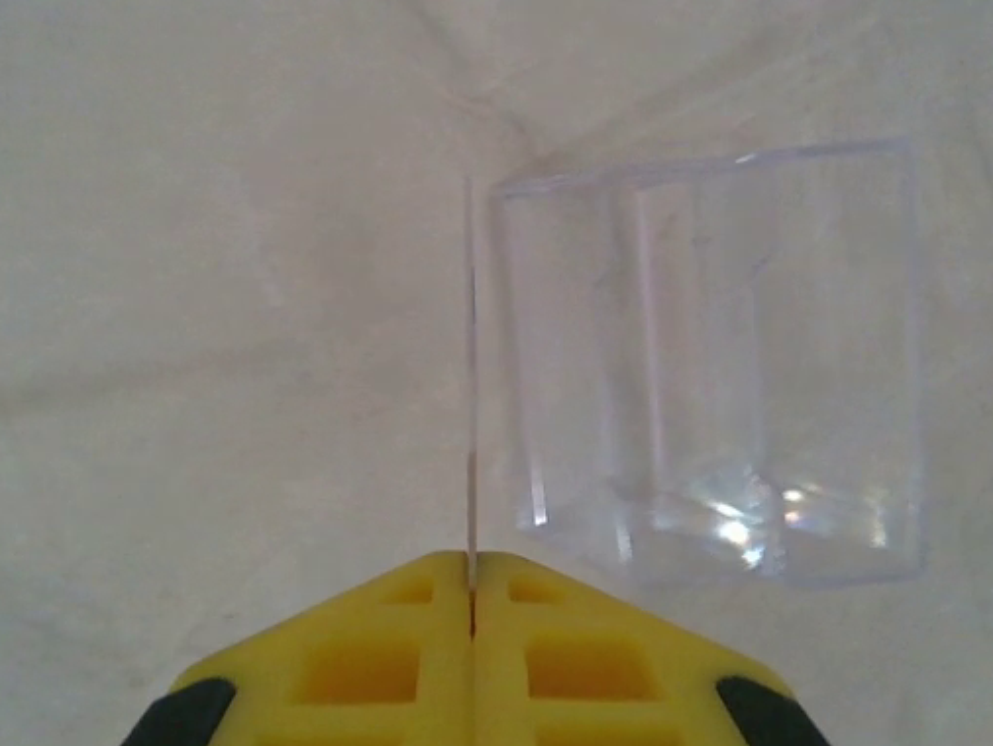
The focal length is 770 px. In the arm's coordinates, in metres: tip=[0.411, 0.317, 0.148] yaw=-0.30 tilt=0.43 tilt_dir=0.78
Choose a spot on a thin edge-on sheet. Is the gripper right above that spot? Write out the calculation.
Thin edge-on sheet: pixel (470, 385)
Going straight down, the gripper lands at: (373, 397)
Error right in the image ≈ 0.028 m
Error up in the image ≈ 0.001 m
Image right, in the arm's axes = (cos(yaw), sin(yaw)) = (cos(-0.30), sin(-0.30)) = (0.955, -0.296)
Image up, in the arm's axes = (-sin(yaw), cos(yaw)) = (0.296, 0.955)
Move = error right × image right + error up × image up = 0.028 × (0.955, -0.296) + 0.001 × (0.296, 0.955) = (0.027, -0.007) m
New position = tip + move = (0.411, 0.317) + (0.027, -0.007) = (0.438, 0.310) m
Distance to move = √(0.027² + (-0.007)²) = 0.028 m
Lined up (within 0.02 m)? 0.028 ≥ 0.02, so no
